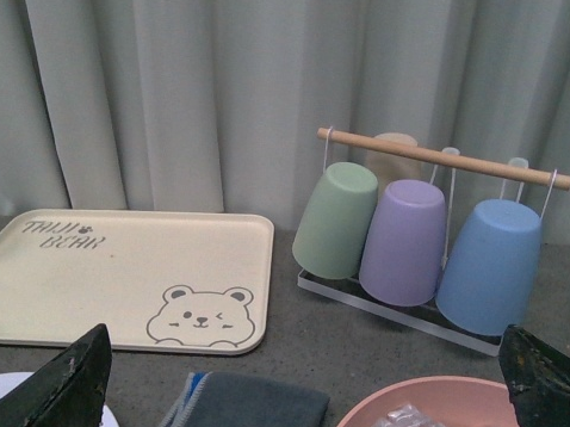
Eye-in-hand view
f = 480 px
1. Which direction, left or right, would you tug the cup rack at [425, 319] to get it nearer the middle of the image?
Left
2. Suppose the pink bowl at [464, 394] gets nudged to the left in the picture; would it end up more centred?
Yes
